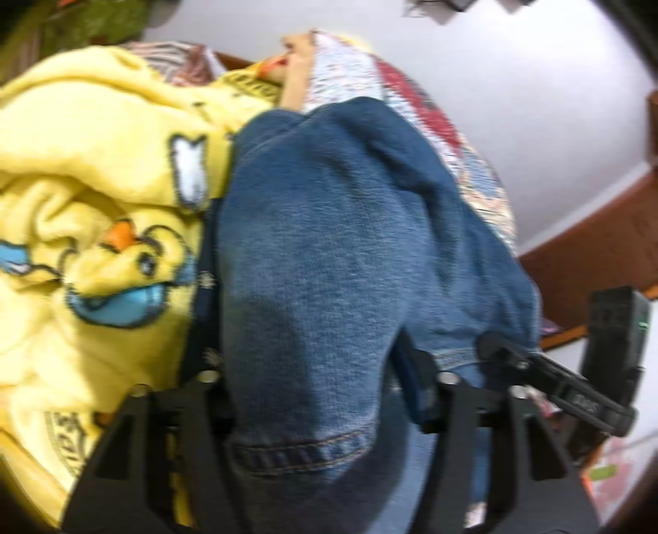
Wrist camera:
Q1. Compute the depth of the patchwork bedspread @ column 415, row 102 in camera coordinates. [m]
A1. ~0.333 meters

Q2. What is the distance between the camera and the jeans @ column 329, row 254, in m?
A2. ~0.084 meters

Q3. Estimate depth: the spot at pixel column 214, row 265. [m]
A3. ~0.136 meters

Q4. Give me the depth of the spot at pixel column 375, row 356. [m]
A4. ~0.076 meters

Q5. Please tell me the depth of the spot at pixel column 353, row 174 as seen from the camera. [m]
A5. ~0.100 meters

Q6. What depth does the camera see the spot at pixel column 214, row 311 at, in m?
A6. ~0.127 meters

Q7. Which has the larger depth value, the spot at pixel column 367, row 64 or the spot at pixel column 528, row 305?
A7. the spot at pixel column 367, row 64

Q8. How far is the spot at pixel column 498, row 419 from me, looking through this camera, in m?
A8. ~0.060 meters

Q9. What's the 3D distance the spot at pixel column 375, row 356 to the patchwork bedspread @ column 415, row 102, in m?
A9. ~0.410 meters

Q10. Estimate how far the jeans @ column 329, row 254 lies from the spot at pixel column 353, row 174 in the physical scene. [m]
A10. ~0.039 meters

